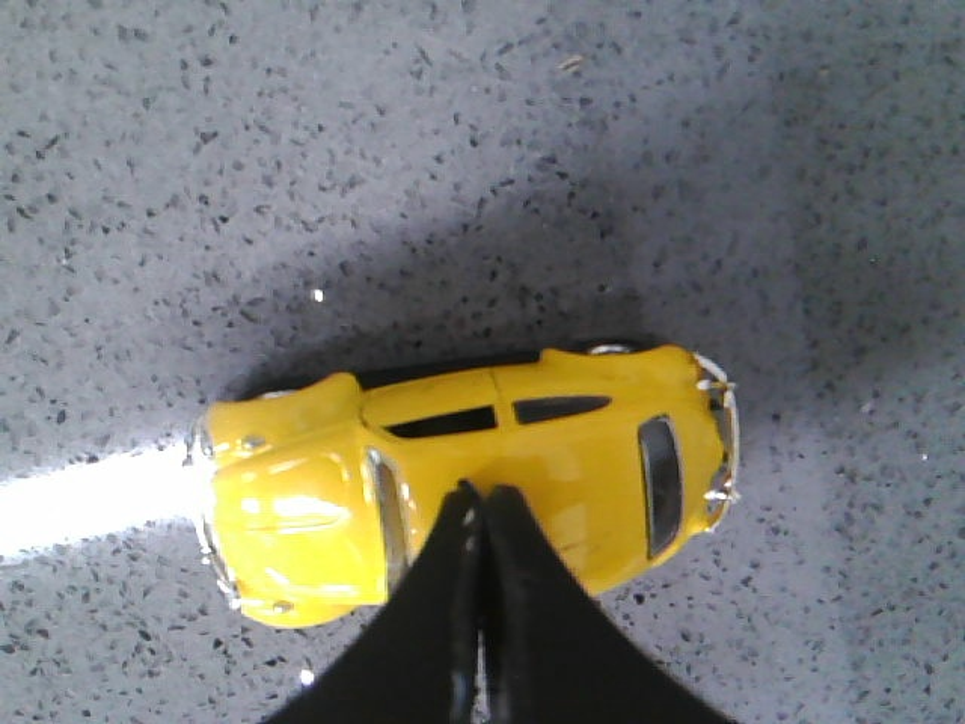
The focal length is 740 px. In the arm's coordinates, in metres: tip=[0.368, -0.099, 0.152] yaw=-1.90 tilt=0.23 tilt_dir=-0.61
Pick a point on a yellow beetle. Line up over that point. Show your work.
Yellow beetle: at (326, 478)
Going straight down, the gripper lands at: (474, 455)
Offset right in the picture ≈ -0.028 m
Offset up in the picture ≈ 0.007 m, ignoring height (the point only appears below the landing spot because of the viewpoint)
Picture right, in the arm's axes = (cos(yaw), sin(yaw)) = (cos(-1.90), sin(-1.90)) = (-0.323, -0.946)
Picture up, in the arm's axes = (-sin(yaw), cos(yaw)) = (0.946, -0.323)
Move = offset right × picture right + offset up × picture up = -0.028 × (-0.323, -0.946) + 0.007 × (0.946, -0.323) = (0.016, 0.024) m
Target = tip + move = (0.368, -0.099) + (0.016, 0.024) = (0.384, -0.075) m
Distance to move = √(0.016² + 0.024²) = 0.029 m
Lined up already (within 0.02 m)? 0.029 ≥ 0.02, so no
